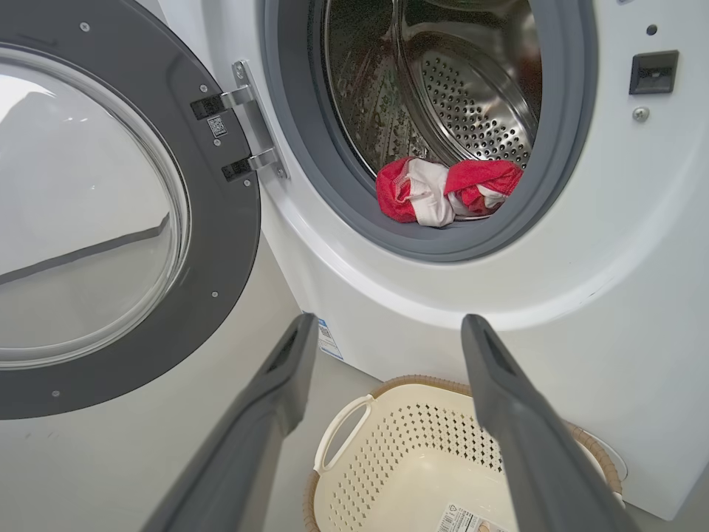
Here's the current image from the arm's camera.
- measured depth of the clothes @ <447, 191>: 42.8 centimeters
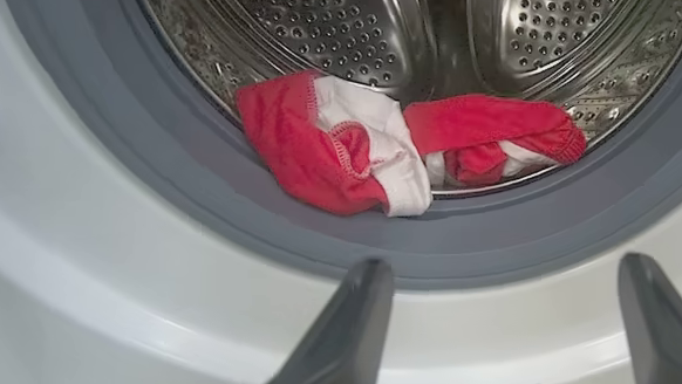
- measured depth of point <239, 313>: 33.5 centimeters
